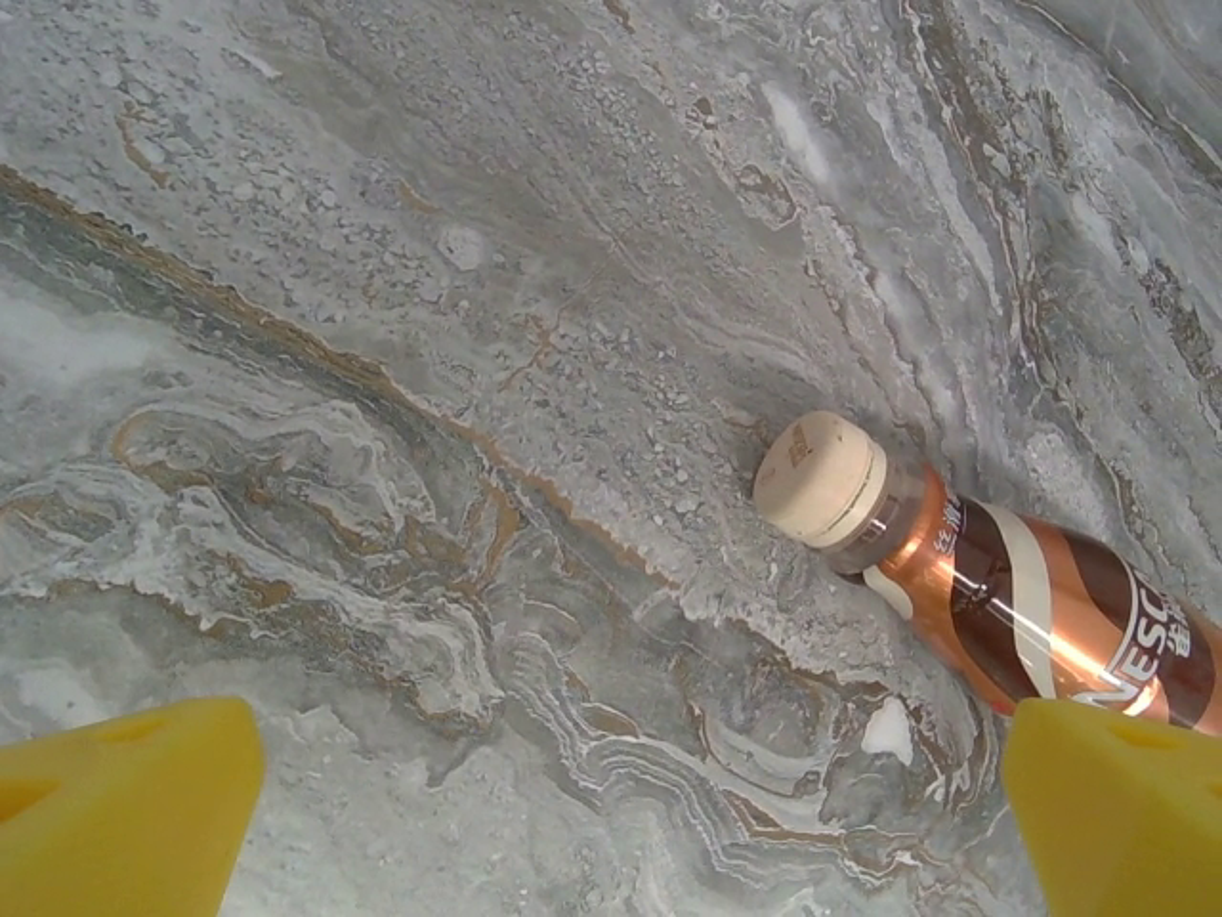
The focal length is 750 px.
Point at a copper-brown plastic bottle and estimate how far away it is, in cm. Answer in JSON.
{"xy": [1003, 602], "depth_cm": 18.2}
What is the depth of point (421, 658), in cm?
15.7
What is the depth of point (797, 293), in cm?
21.7
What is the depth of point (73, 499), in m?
0.131
